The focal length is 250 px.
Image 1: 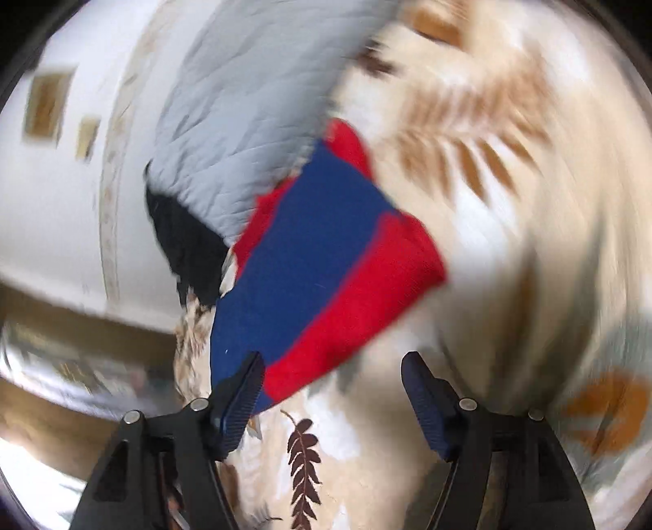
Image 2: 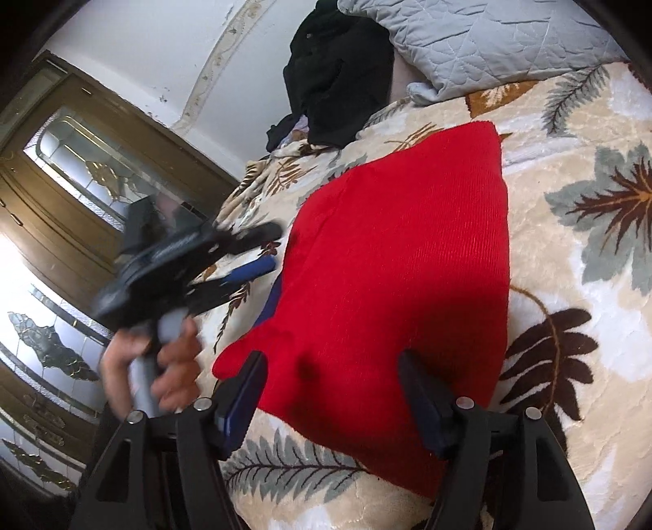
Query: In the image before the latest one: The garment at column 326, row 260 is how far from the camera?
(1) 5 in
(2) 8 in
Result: 2
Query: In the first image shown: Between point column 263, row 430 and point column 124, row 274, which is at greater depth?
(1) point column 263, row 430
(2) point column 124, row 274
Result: 2
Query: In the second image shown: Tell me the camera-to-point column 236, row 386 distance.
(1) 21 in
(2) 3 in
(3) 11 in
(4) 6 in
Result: 2
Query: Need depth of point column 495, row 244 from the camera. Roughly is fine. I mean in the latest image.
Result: 4 in.
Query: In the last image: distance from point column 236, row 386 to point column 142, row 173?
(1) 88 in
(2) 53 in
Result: 2
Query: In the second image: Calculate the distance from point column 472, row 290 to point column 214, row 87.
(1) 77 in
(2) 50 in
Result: 2
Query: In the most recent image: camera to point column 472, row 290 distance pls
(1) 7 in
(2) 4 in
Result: 2
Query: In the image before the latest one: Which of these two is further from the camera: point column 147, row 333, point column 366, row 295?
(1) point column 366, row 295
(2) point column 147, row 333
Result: 2
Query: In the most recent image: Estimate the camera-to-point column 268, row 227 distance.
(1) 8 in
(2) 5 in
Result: 1
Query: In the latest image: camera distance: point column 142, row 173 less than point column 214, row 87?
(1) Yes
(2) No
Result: 2
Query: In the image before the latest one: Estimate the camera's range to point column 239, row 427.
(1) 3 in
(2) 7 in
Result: 1
